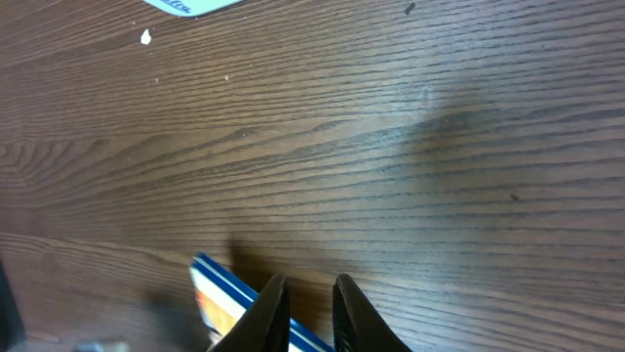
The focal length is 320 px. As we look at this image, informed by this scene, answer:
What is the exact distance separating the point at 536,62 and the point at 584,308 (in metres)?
0.153

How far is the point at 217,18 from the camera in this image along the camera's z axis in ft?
0.801

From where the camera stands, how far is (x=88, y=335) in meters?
0.427

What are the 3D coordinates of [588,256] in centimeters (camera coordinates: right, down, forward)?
(16.7, 4.9, 18.8)

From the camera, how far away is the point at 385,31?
0.661 ft

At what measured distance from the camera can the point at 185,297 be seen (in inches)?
13.13

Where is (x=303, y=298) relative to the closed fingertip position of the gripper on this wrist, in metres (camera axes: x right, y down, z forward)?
(-0.005, 0.073, 0.180)

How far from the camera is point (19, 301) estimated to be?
480 millimetres

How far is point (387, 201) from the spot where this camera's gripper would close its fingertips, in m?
0.144

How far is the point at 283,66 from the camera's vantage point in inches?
9.15

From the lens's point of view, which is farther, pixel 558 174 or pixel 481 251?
pixel 481 251

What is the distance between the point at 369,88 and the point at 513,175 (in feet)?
0.344

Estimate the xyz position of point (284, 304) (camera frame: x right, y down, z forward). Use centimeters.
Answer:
(-0.6, 3.4, 8.2)

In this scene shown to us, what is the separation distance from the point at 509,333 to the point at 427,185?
11.8 cm

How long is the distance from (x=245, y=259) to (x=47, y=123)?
11.11 inches

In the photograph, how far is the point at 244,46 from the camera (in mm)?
241

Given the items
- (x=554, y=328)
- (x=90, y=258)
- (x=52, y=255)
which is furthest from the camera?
(x=52, y=255)

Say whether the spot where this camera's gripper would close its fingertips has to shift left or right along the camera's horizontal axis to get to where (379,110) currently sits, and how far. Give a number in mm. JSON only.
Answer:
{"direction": "right", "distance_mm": 47}

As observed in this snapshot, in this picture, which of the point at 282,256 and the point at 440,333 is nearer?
the point at 440,333

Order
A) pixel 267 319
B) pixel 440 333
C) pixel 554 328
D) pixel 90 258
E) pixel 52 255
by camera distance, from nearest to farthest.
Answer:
pixel 267 319
pixel 554 328
pixel 440 333
pixel 90 258
pixel 52 255

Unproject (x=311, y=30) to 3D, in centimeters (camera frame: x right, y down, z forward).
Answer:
(0.1, -9.9, 21.9)

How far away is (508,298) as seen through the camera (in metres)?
0.210

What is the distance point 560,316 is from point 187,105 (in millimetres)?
314

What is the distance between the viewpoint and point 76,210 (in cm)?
37.2

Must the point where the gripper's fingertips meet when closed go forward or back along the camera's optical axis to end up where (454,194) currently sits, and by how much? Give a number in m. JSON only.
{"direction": "forward", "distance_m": 0.113}

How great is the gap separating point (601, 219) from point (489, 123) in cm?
8.2
